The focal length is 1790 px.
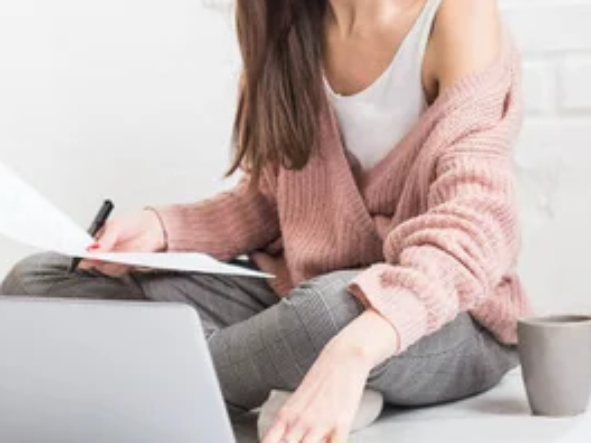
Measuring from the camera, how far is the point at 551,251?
2689 mm

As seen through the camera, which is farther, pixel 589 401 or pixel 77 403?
pixel 589 401

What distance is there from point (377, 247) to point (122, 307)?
0.65 m

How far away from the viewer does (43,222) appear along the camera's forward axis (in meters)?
1.79

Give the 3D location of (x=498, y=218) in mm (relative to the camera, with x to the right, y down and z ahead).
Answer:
(222, -4, 1959)

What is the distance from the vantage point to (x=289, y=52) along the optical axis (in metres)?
2.20

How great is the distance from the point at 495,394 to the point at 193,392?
75 centimetres

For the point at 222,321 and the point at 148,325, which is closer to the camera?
the point at 148,325

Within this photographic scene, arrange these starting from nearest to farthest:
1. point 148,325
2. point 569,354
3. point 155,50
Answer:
point 148,325
point 569,354
point 155,50

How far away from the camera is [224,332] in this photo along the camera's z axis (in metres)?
2.08

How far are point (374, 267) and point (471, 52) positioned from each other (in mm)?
319

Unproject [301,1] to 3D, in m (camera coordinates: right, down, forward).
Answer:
(0.01, -0.28, 2.23)

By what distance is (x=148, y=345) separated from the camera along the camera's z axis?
1.59m

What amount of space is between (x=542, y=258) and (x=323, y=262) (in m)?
0.59

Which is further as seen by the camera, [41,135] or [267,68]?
[41,135]

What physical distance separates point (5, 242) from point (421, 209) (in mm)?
789

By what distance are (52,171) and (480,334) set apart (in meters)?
0.76

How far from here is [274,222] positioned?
237 cm

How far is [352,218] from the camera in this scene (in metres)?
2.18

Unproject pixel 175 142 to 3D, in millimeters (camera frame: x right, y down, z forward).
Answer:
(-176, -117, 2624)

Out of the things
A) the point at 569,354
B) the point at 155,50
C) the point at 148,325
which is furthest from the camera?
the point at 155,50

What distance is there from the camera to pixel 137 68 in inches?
103

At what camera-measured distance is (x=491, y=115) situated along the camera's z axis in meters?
2.05
